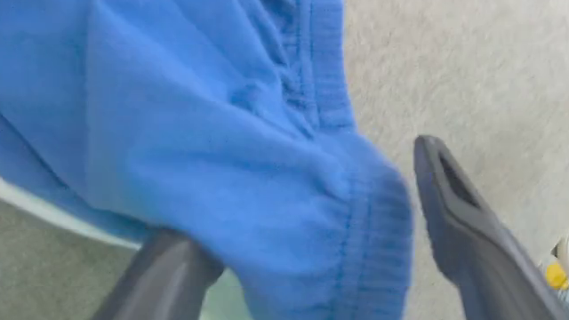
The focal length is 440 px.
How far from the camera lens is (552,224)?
26.6 cm

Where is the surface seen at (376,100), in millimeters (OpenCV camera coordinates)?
(42, -28, 200)

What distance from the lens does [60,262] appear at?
0.140 m

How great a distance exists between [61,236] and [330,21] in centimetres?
11.7

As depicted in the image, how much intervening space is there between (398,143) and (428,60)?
49mm

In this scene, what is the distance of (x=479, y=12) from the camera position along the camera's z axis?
23.9 cm

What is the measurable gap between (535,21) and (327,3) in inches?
6.98

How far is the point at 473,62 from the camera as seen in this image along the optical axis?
0.234 metres

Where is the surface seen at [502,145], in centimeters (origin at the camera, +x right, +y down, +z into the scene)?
(12.5, -0.8, 24.5)

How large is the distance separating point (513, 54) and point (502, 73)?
1.7 centimetres

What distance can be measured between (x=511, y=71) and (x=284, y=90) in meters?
0.169

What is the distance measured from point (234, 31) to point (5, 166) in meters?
0.079

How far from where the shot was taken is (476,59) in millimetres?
236

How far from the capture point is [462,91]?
23.0 cm

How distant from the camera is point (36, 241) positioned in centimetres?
13.7

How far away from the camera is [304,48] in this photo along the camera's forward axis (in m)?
0.159

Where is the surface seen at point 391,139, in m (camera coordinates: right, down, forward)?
(0.050, -0.010, 0.204)

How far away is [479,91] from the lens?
0.237 m
